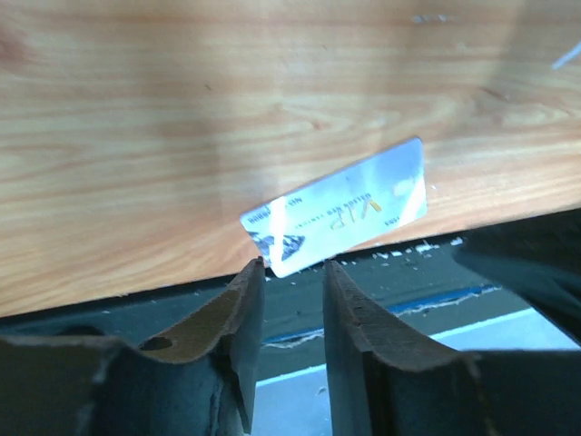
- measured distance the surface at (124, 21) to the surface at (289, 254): 0.12m
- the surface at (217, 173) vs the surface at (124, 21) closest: the surface at (124, 21)
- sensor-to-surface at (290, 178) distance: 0.16m
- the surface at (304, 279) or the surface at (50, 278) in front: the surface at (50, 278)
